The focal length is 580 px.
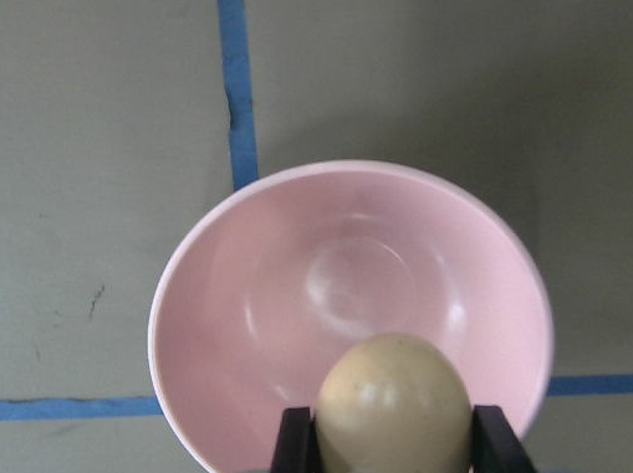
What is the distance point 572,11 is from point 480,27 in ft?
0.113

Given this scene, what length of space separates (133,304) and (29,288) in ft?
0.147

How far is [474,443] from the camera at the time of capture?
153 mm

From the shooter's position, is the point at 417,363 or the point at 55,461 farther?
the point at 55,461

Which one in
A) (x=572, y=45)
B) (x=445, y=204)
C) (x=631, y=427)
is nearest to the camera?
(x=445, y=204)

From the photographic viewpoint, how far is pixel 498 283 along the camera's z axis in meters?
0.200

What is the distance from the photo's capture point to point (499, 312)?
0.675 feet

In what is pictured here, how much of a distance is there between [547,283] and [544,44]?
9.8 cm

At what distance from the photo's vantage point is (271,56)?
0.219 meters

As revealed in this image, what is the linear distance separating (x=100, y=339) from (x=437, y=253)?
151mm

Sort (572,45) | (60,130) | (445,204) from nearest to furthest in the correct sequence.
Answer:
(445,204) → (572,45) → (60,130)

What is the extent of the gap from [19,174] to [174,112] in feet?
0.228

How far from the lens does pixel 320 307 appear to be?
0.242m

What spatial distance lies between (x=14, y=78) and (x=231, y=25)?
0.287 ft

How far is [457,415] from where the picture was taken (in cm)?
14.4

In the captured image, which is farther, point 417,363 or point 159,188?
point 159,188

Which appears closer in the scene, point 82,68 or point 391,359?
point 391,359

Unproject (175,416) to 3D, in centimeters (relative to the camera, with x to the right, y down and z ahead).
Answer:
(-4.9, 6.3, 20.4)

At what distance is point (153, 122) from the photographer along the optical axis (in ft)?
0.750

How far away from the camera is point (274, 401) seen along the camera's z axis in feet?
0.787

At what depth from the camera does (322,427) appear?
0.147 meters

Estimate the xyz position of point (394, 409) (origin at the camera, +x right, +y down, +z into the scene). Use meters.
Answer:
(0.019, 0.042, 0.140)

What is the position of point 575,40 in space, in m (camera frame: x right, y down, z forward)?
(0.097, -0.074, 0.211)
